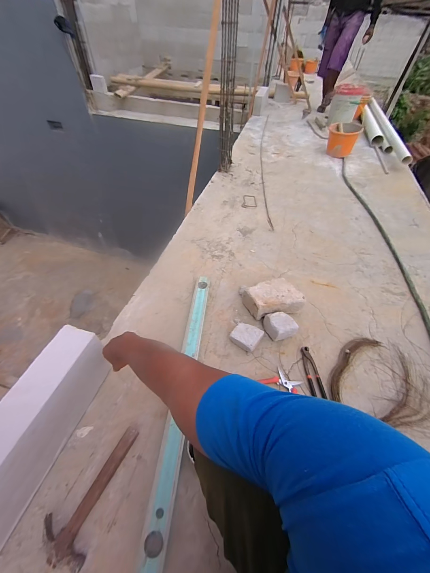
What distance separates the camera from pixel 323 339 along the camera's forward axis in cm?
91.2

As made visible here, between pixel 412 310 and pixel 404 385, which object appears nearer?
pixel 404 385

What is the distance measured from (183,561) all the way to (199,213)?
1.42m

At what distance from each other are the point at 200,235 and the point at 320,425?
1.20 metres

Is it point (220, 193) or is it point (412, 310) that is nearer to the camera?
point (412, 310)

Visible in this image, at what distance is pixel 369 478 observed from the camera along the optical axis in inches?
6.12

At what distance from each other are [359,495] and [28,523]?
780 millimetres

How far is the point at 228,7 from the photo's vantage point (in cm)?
131.8

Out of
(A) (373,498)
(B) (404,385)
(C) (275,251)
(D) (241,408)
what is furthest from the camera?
(C) (275,251)

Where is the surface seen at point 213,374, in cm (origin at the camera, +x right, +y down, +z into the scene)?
(-0.3, 12.8, 33.7)

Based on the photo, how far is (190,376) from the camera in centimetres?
34.0

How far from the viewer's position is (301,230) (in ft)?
4.58

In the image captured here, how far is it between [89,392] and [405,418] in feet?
3.17

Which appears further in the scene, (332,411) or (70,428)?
(70,428)

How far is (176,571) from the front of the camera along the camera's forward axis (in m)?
0.51

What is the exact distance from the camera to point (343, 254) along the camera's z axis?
4.286 ft

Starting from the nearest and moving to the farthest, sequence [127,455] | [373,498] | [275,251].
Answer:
[373,498], [127,455], [275,251]

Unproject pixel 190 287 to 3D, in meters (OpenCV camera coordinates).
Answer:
(-0.111, 0.006, 1.048)

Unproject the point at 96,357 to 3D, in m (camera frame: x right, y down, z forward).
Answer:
(-0.346, 0.205, 0.675)

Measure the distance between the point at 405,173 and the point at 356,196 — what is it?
769 millimetres

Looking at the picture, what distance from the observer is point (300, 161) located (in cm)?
207.8

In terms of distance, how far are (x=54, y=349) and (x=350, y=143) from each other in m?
2.78

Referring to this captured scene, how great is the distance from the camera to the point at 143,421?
69.6cm
